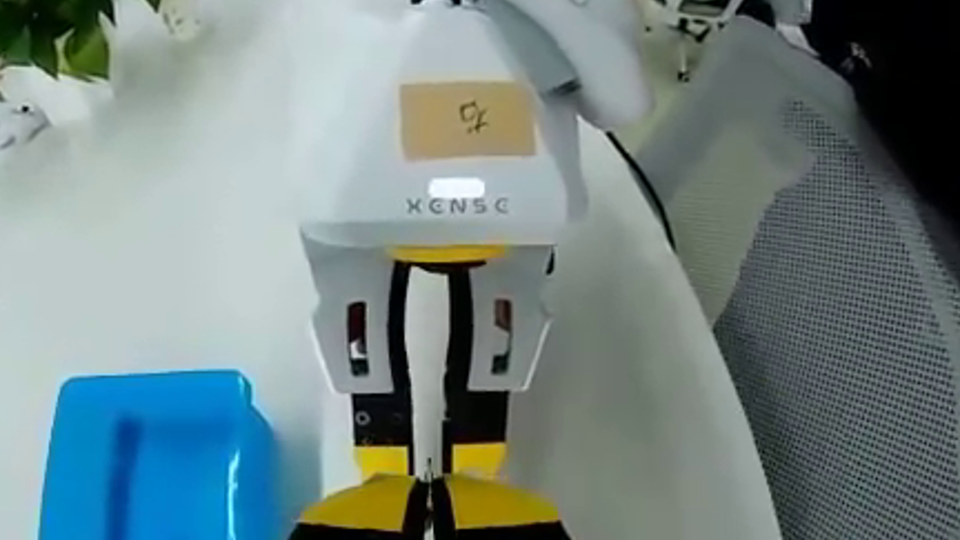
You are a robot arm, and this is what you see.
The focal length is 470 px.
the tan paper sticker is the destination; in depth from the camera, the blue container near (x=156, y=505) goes closer
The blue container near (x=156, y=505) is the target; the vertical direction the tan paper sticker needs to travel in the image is down.
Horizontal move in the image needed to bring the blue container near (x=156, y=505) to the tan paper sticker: right.
